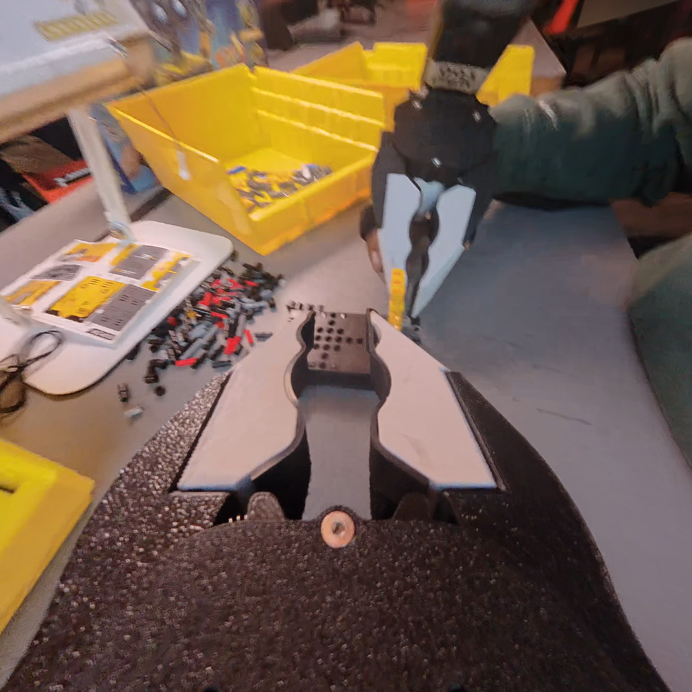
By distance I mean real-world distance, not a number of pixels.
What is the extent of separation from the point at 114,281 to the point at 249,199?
192 mm

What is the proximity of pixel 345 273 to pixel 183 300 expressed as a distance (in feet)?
0.543

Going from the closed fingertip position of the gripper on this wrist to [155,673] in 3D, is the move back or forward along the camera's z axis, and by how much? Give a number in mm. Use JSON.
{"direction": "back", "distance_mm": 115}

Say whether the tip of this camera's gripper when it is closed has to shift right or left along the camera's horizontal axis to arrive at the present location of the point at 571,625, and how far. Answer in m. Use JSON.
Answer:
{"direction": "right", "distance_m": 0.032}

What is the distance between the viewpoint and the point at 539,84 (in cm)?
47.2

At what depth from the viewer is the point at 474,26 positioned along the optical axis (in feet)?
0.475

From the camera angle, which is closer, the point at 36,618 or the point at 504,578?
the point at 504,578

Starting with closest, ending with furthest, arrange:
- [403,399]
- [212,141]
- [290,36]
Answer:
1. [403,399]
2. [212,141]
3. [290,36]

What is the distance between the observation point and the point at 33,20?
18.8cm

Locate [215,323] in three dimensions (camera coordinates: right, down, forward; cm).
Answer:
(-11.9, -2.0, 26.5)

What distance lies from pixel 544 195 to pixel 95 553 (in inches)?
17.59

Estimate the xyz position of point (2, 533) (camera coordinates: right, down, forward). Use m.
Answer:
(-0.154, 0.084, 0.130)

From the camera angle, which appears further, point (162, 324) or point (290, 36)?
point (290, 36)

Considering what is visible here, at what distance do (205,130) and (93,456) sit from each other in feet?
1.550

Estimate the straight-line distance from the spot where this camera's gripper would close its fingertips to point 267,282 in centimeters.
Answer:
16.9

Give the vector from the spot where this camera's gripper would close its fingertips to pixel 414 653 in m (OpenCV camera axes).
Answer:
(0.009, 0.056, -0.113)

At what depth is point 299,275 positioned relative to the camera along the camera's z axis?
0.305 metres

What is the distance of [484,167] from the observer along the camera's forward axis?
212 millimetres

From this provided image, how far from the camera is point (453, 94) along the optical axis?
20.6 centimetres

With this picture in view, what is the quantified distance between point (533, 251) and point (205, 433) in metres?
0.350

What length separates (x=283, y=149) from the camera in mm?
479

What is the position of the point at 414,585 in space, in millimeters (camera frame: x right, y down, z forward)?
(11, 37, 45)

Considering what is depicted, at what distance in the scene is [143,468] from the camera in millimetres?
66

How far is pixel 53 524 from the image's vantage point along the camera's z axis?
0.147 m

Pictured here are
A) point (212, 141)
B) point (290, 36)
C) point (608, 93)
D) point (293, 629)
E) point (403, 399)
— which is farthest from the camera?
point (290, 36)

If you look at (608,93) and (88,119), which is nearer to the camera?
(88,119)

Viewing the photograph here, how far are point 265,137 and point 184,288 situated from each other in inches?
14.09
